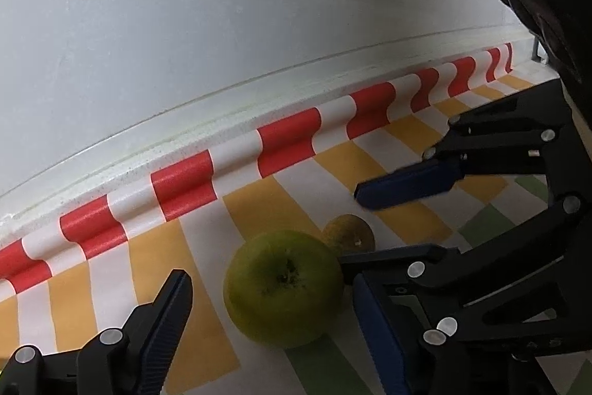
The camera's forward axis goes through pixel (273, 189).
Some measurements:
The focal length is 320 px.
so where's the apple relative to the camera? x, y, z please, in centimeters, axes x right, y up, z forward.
(0.4, -3.4, 11.1)
